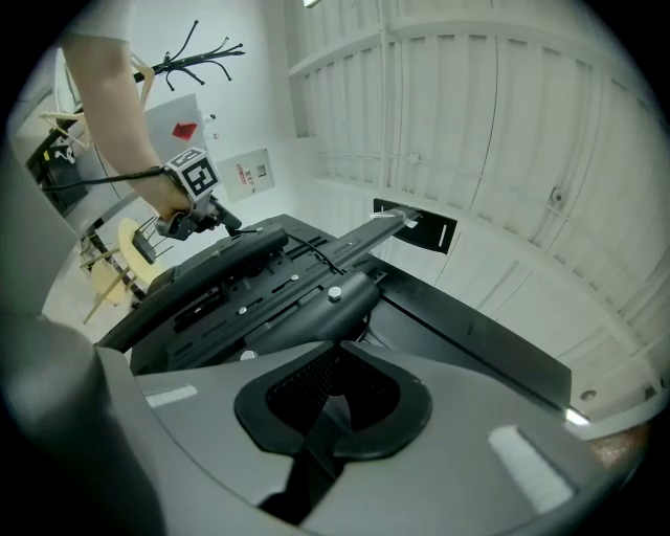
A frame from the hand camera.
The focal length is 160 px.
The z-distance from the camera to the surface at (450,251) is 1.37 m.
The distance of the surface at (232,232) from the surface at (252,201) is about 1.69 m.
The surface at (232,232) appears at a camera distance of 0.34 m.
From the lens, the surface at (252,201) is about 1.69 m away.
